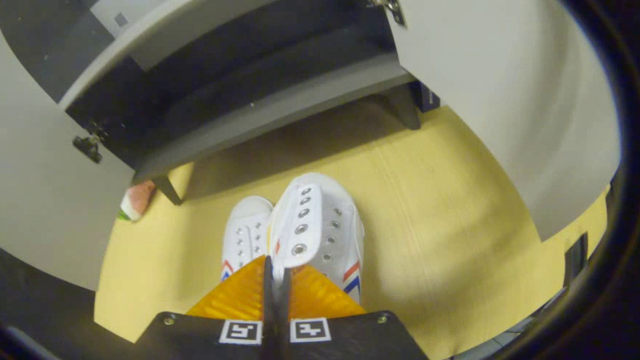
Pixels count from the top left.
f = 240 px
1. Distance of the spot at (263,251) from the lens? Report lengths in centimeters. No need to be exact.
Approx. 25 cm
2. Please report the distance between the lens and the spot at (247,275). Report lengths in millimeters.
Approx. 119 mm
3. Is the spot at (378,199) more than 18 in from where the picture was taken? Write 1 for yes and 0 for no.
0
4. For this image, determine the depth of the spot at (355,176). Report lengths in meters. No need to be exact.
Approx. 0.33 m
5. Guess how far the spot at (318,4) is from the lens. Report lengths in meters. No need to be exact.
Approx. 0.37 m
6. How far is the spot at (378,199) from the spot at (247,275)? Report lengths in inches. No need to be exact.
Approx. 8 in
